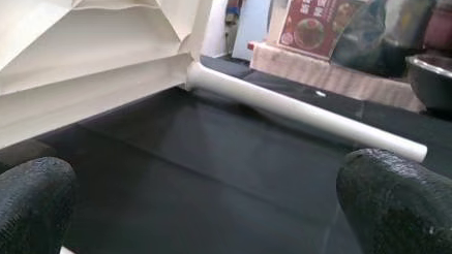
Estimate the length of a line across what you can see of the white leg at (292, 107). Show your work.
Actual span ~ 33.6 cm
Edges: (189, 73), (426, 152)
Apparent span = sqrt((426 - 189)**2 + (152 - 73)**2) = 250 px
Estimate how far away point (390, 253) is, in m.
0.080
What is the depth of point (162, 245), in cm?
30.8
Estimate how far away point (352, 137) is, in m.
0.563
